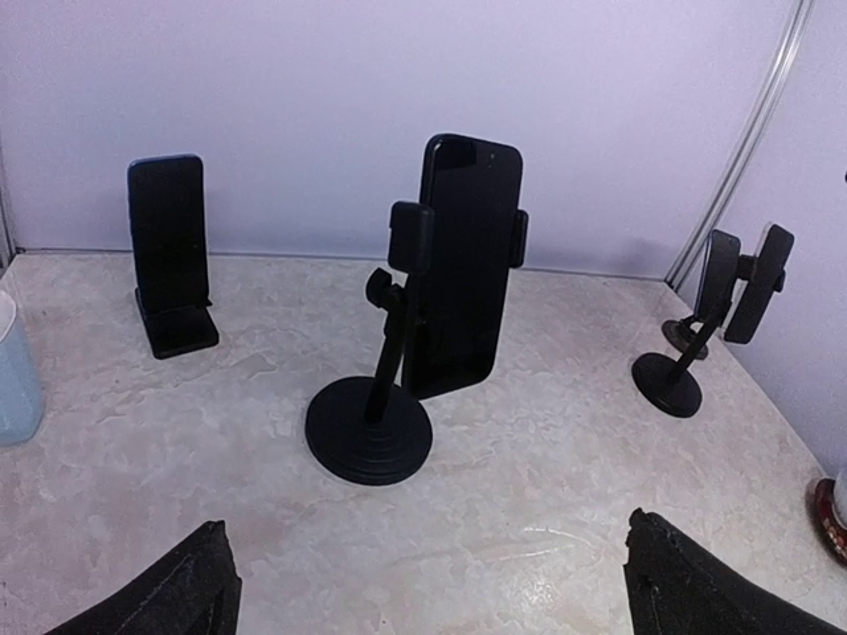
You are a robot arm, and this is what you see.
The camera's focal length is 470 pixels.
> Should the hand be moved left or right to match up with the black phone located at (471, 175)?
Right.
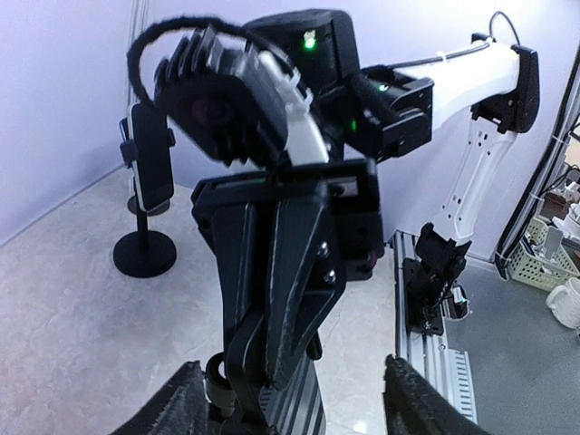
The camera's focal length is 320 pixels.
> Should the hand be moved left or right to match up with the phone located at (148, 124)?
Left.
